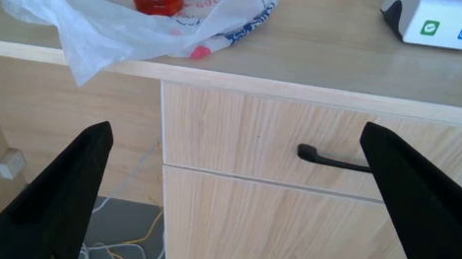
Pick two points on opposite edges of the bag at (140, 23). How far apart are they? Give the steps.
Actual span ~ 22.8 cm
Endpoints: (34, 23), (261, 23)
Span in pixels = 261 - 34 = 227 px
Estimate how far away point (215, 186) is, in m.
0.430
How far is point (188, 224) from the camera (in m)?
0.502
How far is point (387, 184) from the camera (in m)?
0.115
